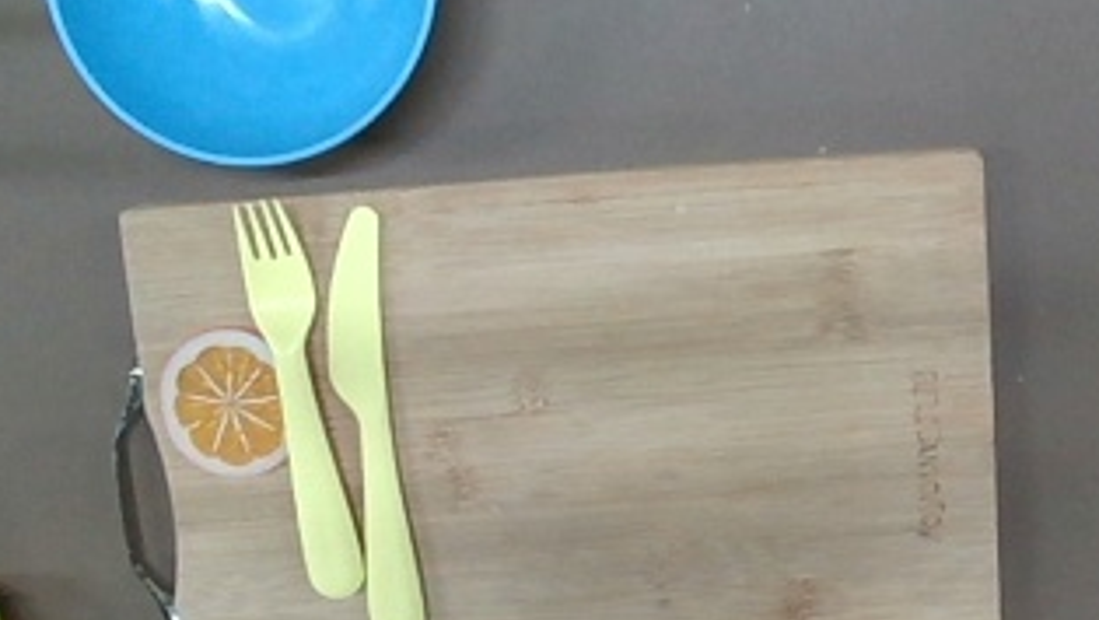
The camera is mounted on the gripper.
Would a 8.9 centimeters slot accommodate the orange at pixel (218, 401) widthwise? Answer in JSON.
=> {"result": true}
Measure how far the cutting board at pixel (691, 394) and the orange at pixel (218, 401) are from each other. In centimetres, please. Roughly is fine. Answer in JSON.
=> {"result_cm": 18}
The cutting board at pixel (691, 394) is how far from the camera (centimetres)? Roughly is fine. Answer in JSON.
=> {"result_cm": 53}
